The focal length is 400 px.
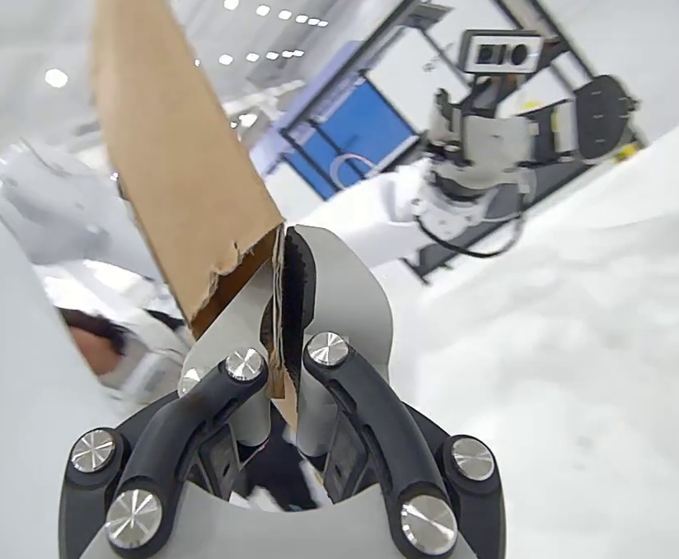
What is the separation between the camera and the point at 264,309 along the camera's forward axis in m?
0.101

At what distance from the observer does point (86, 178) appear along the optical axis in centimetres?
41.6

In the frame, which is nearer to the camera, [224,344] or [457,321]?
[224,344]

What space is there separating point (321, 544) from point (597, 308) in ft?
1.355

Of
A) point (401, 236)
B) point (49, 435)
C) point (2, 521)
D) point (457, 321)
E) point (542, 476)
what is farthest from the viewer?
point (457, 321)

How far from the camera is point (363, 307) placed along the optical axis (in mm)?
100

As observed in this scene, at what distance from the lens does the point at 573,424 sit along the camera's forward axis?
1.083 feet

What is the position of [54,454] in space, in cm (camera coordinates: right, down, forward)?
(-21.6, 13.2, 28.0)

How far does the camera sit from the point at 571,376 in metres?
0.361

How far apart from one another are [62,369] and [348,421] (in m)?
0.325

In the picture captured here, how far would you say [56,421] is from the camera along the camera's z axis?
288mm

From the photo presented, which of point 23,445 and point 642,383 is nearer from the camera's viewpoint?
point 23,445

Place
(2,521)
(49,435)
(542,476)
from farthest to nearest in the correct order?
1. (542,476)
2. (49,435)
3. (2,521)

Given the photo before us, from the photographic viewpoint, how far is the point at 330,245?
0.372 ft

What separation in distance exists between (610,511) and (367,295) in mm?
280

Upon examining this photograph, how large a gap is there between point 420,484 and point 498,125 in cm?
32.6

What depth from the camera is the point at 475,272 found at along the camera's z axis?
23.17 inches

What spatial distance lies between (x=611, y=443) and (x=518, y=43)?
12.99 inches

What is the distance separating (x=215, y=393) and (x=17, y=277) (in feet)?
1.065

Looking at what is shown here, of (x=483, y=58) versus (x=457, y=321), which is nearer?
(x=483, y=58)

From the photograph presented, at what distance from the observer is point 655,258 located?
14.84 inches

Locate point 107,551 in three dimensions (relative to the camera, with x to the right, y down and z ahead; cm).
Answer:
(-3.3, 3.9, 5.4)

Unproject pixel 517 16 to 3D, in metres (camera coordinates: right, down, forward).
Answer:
(0.554, -0.819, 1.186)
